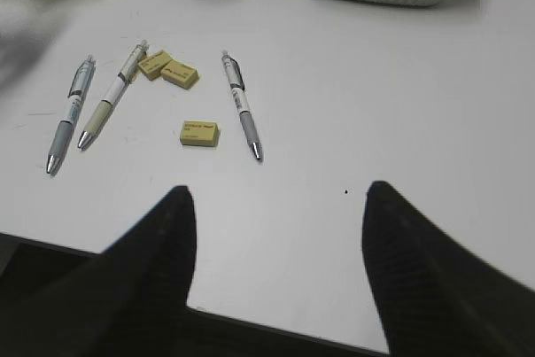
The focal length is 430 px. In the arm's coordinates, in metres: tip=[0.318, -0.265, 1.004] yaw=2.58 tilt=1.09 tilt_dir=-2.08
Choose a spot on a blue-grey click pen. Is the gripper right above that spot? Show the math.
Blue-grey click pen: pixel (83, 75)
Going straight down, the gripper lands: below the picture
Gap right in the picture ~ -0.209 m
Gap up in the picture ~ 0.256 m
Picture right, in the arm's axes = (cos(yaw), sin(yaw)) = (cos(2.58), sin(2.58)) = (-0.846, 0.533)
Picture up, in the arm's axes = (-sin(yaw), cos(yaw)) = (-0.533, -0.846)
Move = gap right * picture right + gap up * picture up = -0.209 * (-0.846, 0.533) + 0.256 * (-0.533, -0.846) = (0.040, -0.328) m
New position = tip + move = (0.318, -0.265) + (0.040, -0.328) = (0.358, -0.593) m
Length of the move = sqrt(0.040**2 + (-0.328)**2) = 0.330 m
Lined up (within 0.02 m)? 0.330 >= 0.02, so no
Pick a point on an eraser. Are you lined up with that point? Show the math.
Eraser: pixel (197, 133)
Going straight down, the gripper lands: below the picture
Gap right in the picture ~ -0.086 m
Gap up in the picture ~ 0.178 m
Picture right, in the arm's axes = (cos(yaw), sin(yaw)) = (cos(2.58), sin(2.58)) = (-0.846, 0.533)
Picture up, in the arm's axes = (-sin(yaw), cos(yaw)) = (-0.533, -0.846)
Move = gap right * picture right + gap up * picture up = -0.086 * (-0.846, 0.533) + 0.178 * (-0.533, -0.846) = (-0.022, -0.196) m
New position = tip + move = (0.318, -0.265) + (-0.022, -0.196) = (0.296, -0.461) m
Length of the move = sqrt((-0.022)**2 + (-0.196)**2) = 0.197 m
Lined up (within 0.02 m)? 0.197 >= 0.02, so no
